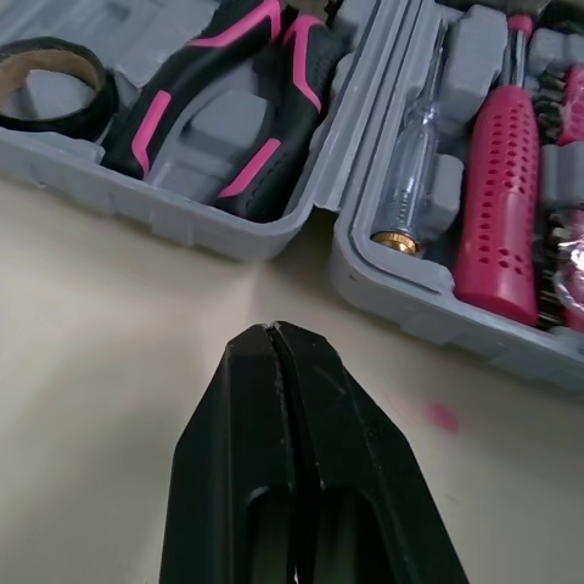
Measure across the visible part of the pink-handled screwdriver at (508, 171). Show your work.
Actual size ~ 2.1 cm
Endpoints: (467, 171), (537, 171)
Size in the image = 537 - 467 = 70 px
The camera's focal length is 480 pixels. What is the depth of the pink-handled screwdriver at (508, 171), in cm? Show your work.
Distance from the camera = focal length * actual size / size in the image = 480 * 2.1 / 70 = 14.4 cm
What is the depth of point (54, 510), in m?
0.10
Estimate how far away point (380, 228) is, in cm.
12.8
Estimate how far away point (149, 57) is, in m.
0.15
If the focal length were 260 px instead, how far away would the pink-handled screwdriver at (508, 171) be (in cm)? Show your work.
Distance from the camera = focal length * actual size / size in the image = 260 * 2.1 / 70 = 7.8 cm
